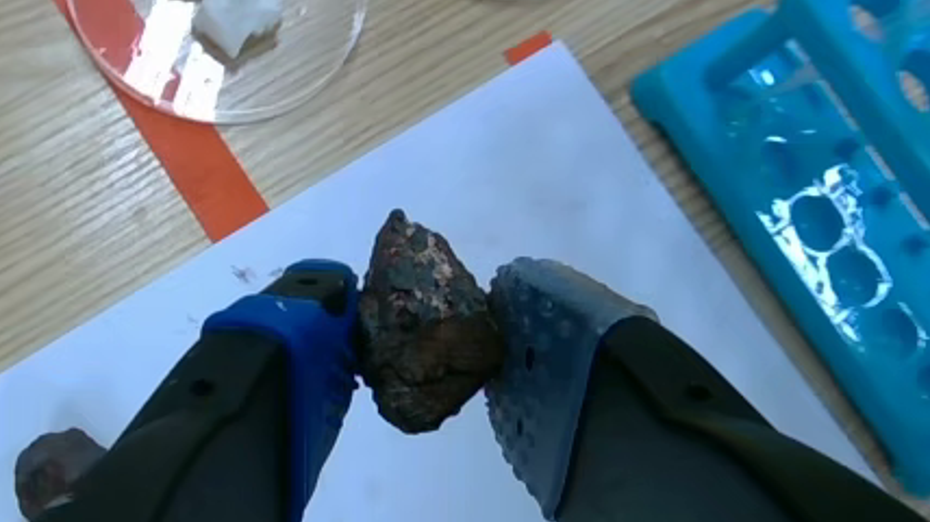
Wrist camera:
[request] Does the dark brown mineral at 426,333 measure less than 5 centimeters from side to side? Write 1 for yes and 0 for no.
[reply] 1
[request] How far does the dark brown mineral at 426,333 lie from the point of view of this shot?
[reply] About 13.3 centimeters.
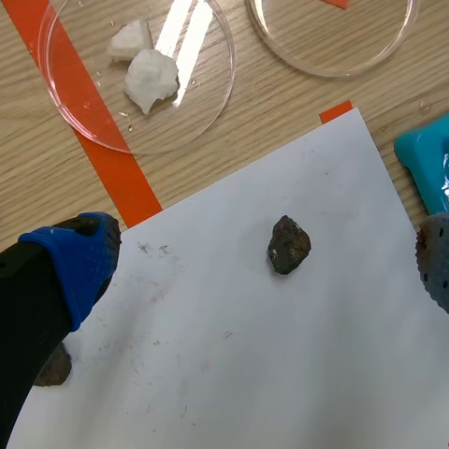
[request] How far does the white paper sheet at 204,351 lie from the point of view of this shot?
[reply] About 19.6 centimeters.
